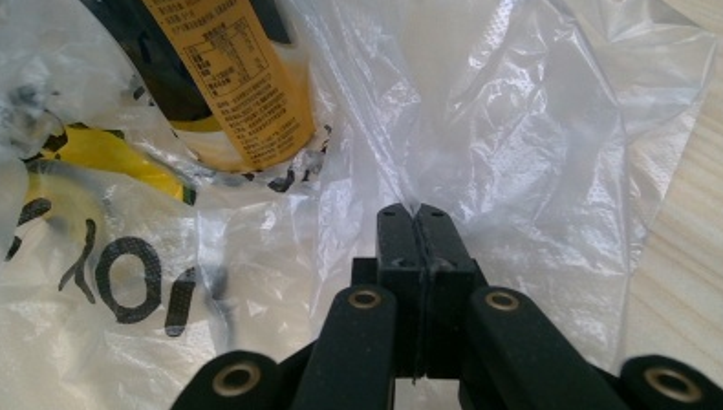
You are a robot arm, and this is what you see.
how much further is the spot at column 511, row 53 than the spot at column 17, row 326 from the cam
4.1 cm.

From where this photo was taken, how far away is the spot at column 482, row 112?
13.7 cm.

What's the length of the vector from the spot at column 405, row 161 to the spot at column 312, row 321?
5.4 cm.

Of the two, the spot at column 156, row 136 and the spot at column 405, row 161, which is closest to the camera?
The spot at column 405, row 161.

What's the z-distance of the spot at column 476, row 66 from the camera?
15.5 cm.

